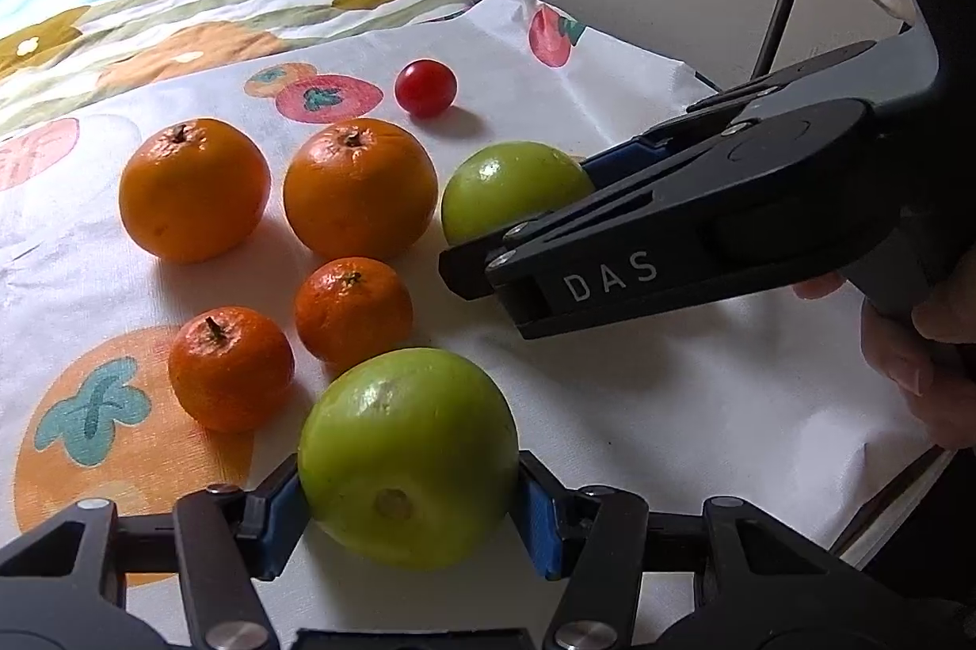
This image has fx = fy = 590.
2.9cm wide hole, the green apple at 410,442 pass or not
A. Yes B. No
B.
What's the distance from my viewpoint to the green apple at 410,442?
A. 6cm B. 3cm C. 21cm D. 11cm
D.
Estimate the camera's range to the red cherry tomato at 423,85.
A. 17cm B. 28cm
B.
